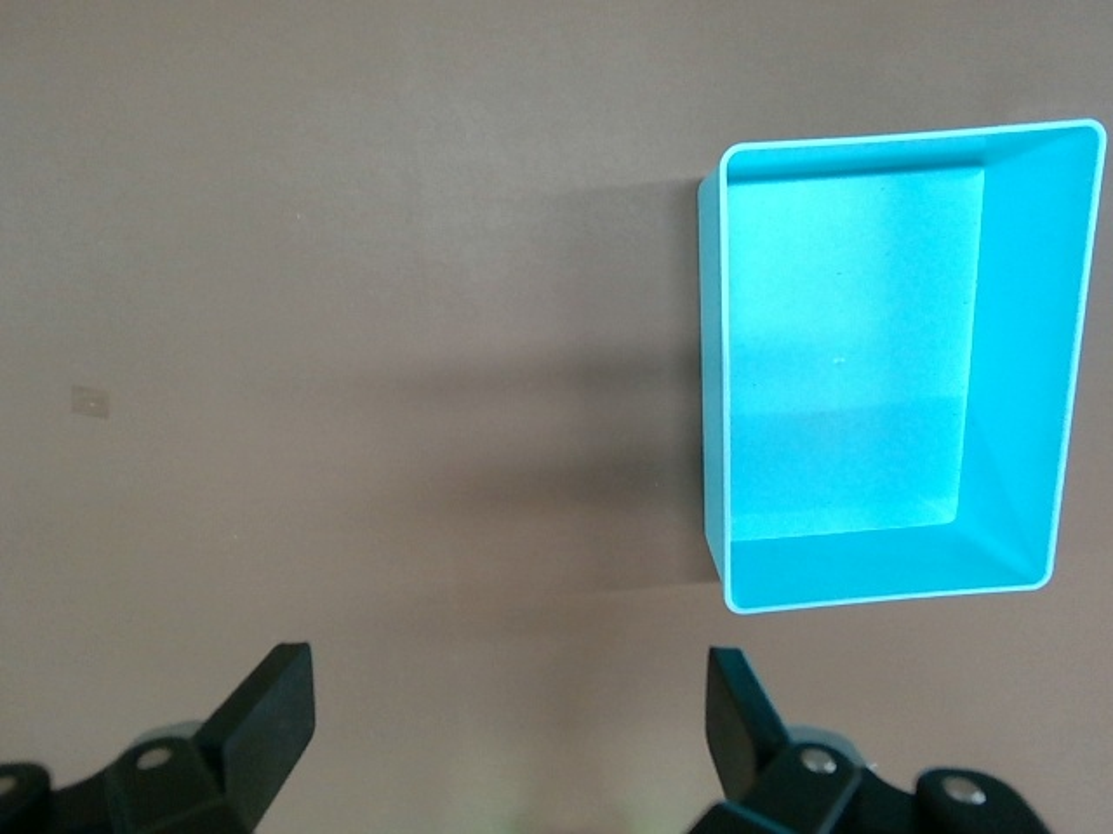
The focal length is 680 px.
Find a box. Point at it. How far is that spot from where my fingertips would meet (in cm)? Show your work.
Where the fingertips would meet: at (516, 664), depth ~ 16.4 cm
Box: at (894, 278), depth ~ 52.5 cm
Forward = object depth - fingertip depth = 52.5 - 16.4 = 36.1 cm
Right of the fingertips ~ 27.3 cm
Down from the fingertips ~ -17.0 cm
Distance = sqrt(forward**2 + right**2 + down**2) = sqrt(36.1**2 + 27.3**2 + (-17.0)**2) = 48.3 cm
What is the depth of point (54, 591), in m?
0.572
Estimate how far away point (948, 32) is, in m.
0.484
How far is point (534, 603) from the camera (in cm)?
58.7
